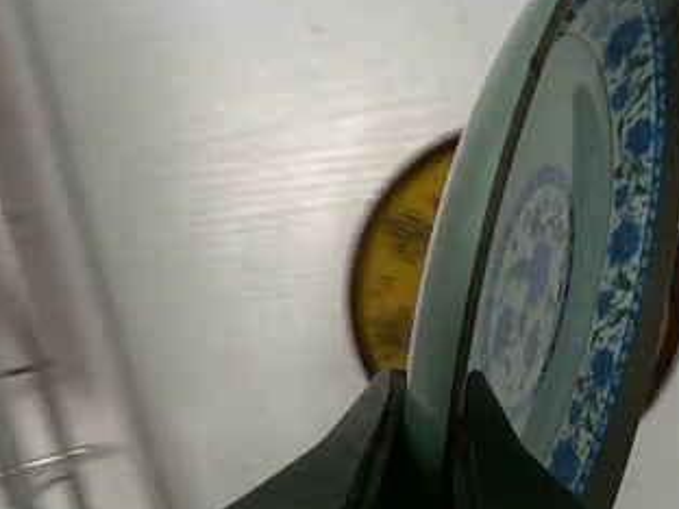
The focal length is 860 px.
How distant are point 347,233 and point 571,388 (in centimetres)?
17.3

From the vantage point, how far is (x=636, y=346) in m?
0.220

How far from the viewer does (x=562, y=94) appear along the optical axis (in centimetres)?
18.7

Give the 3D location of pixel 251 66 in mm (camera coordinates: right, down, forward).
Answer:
(-36, -80, 376)

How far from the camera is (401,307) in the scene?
0.368 m

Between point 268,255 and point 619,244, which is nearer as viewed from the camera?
point 619,244

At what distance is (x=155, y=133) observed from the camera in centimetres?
37.6

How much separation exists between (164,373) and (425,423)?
10.82 inches

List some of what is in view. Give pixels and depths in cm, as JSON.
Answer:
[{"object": "yellow plate", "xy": [390, 268], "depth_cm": 36.8}, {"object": "teal patterned plate", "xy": [584, 209], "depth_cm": 20.5}]

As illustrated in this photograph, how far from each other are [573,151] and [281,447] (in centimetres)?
22.2

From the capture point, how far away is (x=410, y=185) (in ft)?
1.190

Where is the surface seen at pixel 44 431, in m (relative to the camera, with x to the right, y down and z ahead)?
(-0.119, 0.073, 0.366)

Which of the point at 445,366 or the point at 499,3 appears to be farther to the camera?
the point at 499,3

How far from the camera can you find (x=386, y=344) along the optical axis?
368 mm

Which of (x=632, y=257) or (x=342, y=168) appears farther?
(x=342, y=168)

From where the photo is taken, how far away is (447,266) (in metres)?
0.114

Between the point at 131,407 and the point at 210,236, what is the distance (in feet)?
0.262

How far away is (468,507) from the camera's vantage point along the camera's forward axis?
0.284 ft
